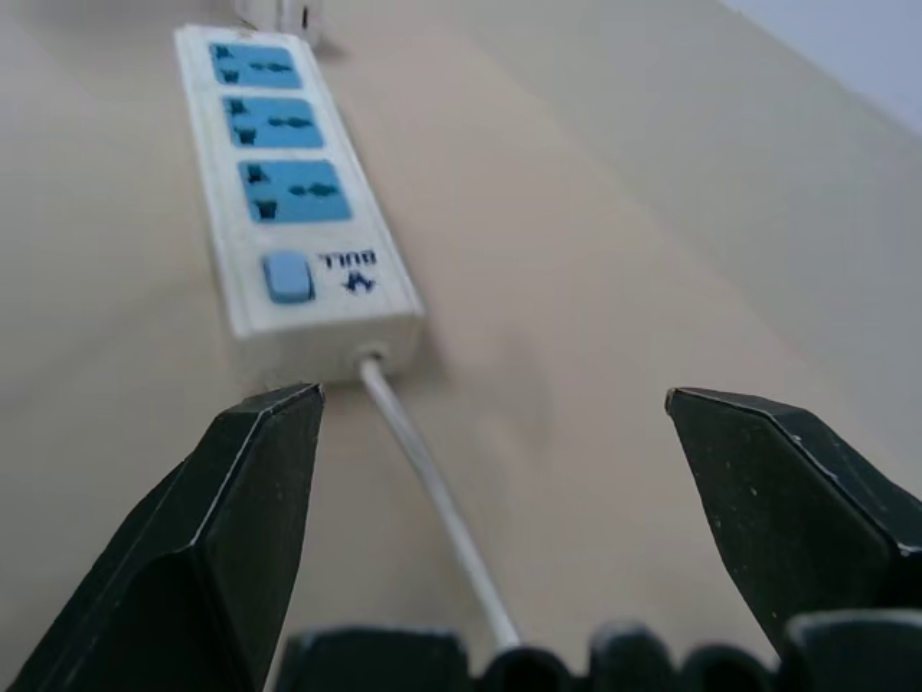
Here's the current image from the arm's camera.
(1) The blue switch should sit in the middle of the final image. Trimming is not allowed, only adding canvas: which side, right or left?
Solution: Left
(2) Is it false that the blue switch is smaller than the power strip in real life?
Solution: No
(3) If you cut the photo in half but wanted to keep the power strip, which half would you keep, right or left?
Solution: Left
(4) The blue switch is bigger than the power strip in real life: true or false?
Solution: False
